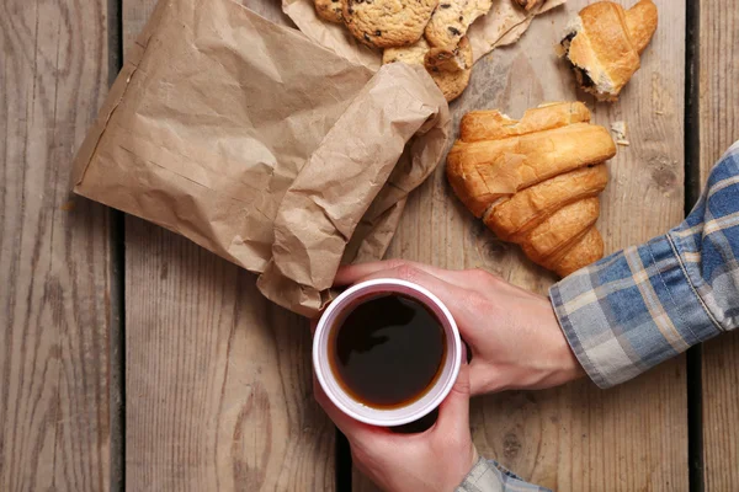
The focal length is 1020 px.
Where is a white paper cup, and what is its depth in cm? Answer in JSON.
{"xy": [411, 406], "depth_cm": 57.7}
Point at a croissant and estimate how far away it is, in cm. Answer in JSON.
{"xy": [536, 180], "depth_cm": 61.1}
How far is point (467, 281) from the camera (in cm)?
62.2
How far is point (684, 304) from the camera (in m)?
0.602
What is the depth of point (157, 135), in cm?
58.7
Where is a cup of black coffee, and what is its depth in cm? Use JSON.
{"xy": [387, 352], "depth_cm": 59.4}
